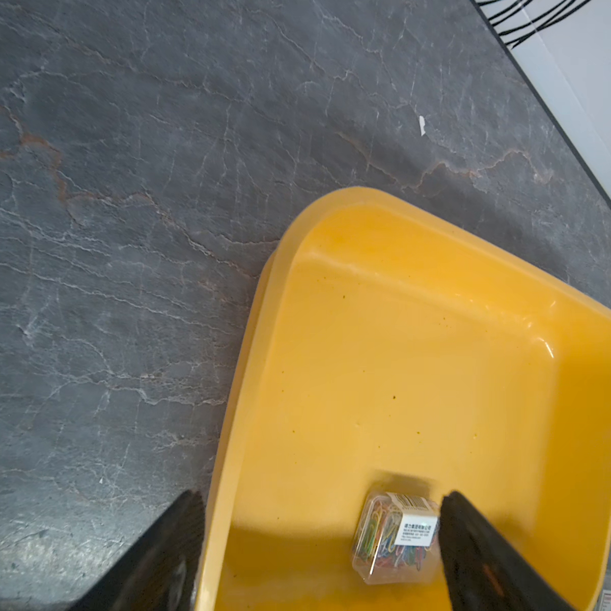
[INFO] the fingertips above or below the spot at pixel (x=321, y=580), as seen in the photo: above
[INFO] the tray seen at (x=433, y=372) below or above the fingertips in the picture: above
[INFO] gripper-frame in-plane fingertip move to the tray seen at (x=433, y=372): right by 9.0 cm; down by 8.1 cm
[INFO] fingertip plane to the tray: 16.4 cm
